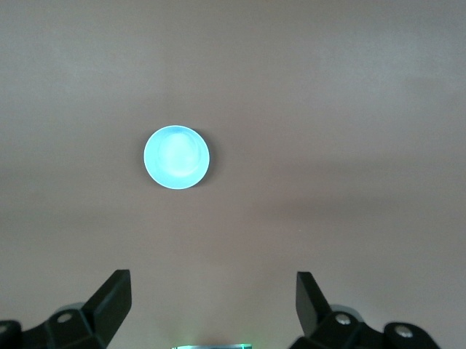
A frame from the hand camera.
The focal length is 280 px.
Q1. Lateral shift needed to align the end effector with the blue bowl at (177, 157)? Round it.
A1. Left by 0.10 m

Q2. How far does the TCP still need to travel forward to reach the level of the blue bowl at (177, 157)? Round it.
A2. 0.40 m

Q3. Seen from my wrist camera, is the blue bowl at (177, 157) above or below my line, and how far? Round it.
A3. Up by 0.05 m

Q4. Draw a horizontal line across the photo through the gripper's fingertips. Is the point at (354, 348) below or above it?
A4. Below

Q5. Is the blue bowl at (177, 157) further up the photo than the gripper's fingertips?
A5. Yes

